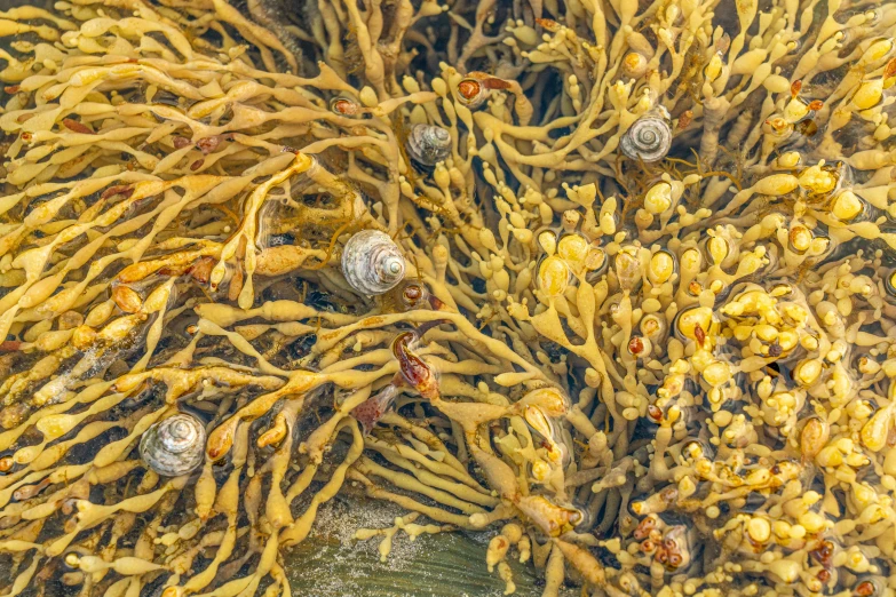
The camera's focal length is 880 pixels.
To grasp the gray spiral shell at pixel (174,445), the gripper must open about 2.4 cm.
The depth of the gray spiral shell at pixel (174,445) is 30.7 cm.
